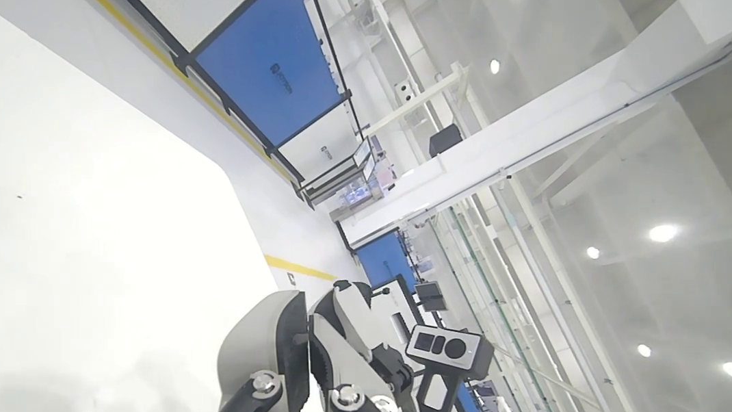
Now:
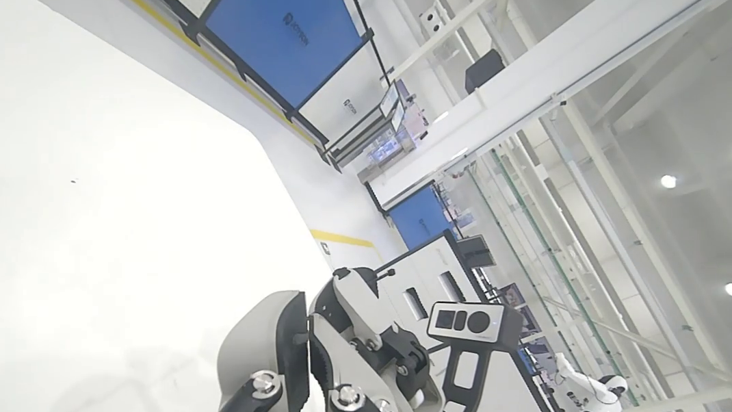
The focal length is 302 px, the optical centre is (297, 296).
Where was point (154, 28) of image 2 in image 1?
[145, 55]
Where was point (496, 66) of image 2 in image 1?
[455, 137]
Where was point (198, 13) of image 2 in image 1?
[189, 48]
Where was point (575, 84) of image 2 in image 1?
[519, 163]
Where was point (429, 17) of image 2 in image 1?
[402, 88]
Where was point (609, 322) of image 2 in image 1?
[546, 372]
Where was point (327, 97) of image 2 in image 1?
[305, 141]
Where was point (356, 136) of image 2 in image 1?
[330, 179]
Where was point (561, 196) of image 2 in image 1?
[508, 254]
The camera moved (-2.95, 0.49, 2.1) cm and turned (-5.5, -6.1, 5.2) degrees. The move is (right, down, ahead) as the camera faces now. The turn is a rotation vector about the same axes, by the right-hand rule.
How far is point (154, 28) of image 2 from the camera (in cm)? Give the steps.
In image 1: (145, 55)
Lens distortion: small
Corrected for the turn = (145, 55) rotated by (5.5, 6.1, -5.2) degrees = (150, 33)
Shift in y = 33 − 28 = 5 px, too small to triangulate
Depth ≈ 181.6 cm
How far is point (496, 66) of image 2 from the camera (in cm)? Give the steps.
In image 1: (455, 137)
Lens distortion: small
Corrected for the turn = (455, 137) rotated by (5.5, 6.1, -5.2) degrees = (491, 68)
Shift in x = 491 − 496 = -5 px, too small to triangulate
Depth ≈ 281.9 cm
